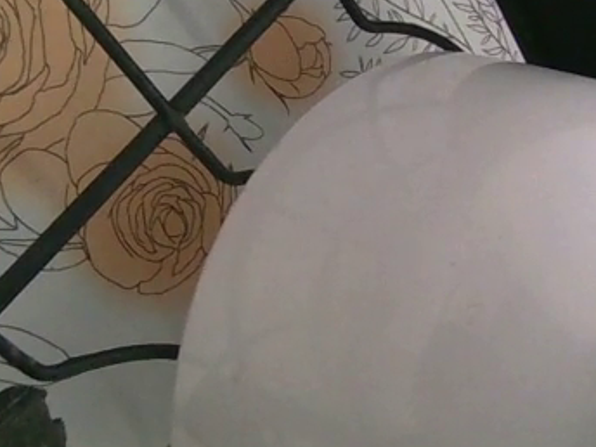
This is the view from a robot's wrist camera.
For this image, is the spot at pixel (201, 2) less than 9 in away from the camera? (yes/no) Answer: Yes
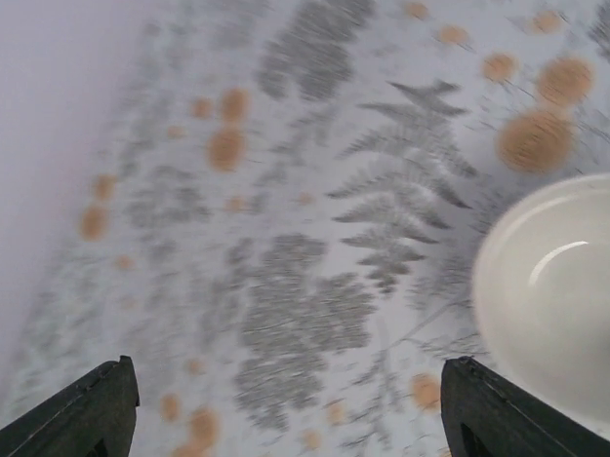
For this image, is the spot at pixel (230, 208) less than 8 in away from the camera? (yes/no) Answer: No
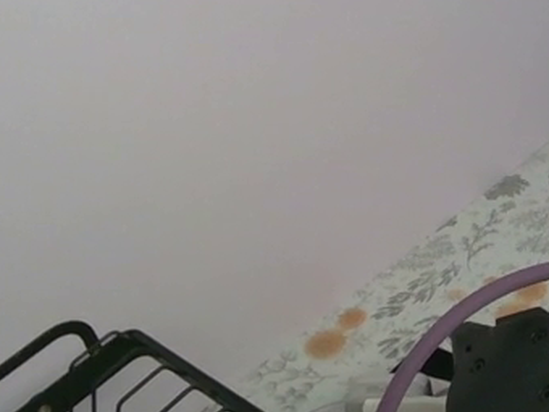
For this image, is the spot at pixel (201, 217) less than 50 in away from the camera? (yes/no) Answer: Yes
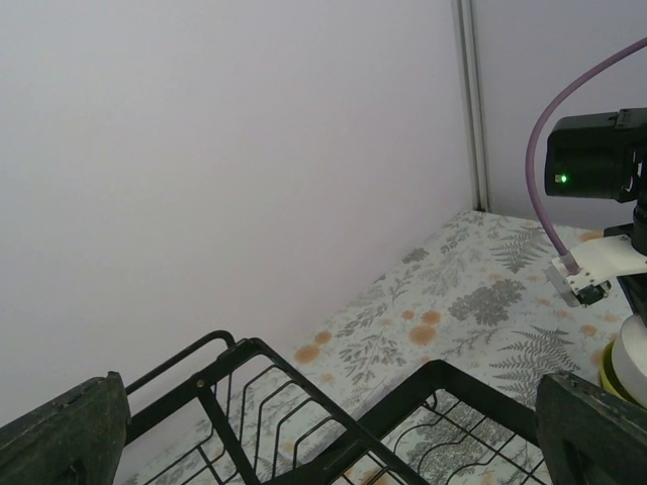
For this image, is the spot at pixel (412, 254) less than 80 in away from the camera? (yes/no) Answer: Yes
